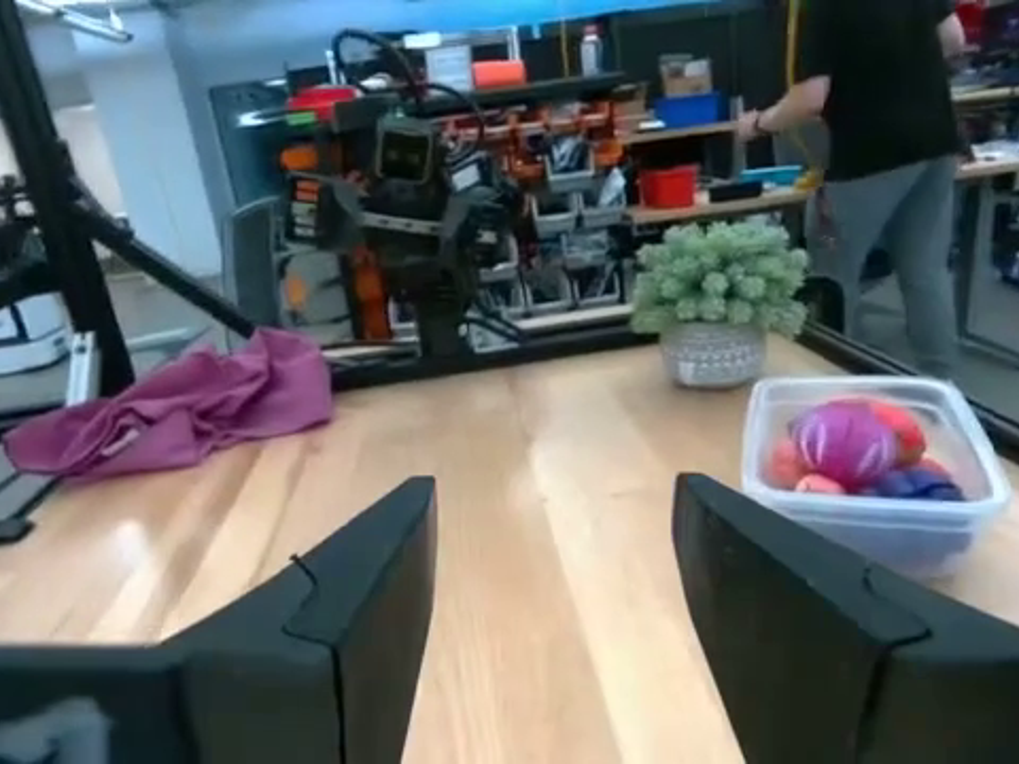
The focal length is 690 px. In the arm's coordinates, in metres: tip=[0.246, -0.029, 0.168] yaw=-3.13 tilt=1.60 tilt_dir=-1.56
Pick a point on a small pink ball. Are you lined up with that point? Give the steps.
Small pink ball: pixel (839, 433)
Spot straight below the gripper: below the image
Gap right in the image ≈ 0.175 m
Gap up in the image ≈ 0.268 m
Image right, in the arm's axes = (cos(yaw), sin(yaw)) = (cos(-3.13), sin(-3.13)) = (-1.000, -0.012)
Image up, in the arm's axes = (-sin(yaw), cos(yaw)) = (0.012, -1.000)
Move = gap right × image right + gap up × image up = 0.175 × (-1.000, -0.012) + 0.268 × (0.012, -1.000) = (-0.172, -0.270) m
Target = tip + move = (0.246, -0.029) + (-0.172, -0.270) = (0.074, -0.299) m
Length of the move = √((-0.172)² + (-0.270)²) = 0.320 m
Lined up (within 0.02 m)? 0.320 ≥ 0.02, so no
